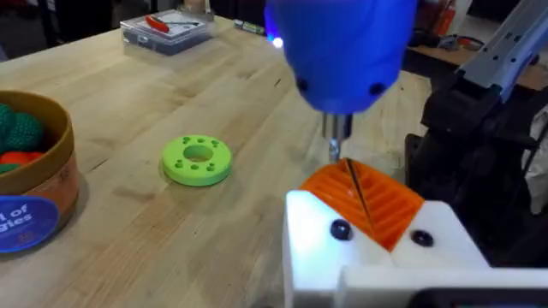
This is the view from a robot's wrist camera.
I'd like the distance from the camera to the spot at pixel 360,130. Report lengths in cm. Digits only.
57.3
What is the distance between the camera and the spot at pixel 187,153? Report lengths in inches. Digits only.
16.3
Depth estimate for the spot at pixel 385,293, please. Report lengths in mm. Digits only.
81
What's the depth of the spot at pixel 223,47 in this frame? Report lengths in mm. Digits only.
785
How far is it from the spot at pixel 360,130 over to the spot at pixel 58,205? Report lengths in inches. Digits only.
18.5
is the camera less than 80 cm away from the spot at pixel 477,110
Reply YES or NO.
YES
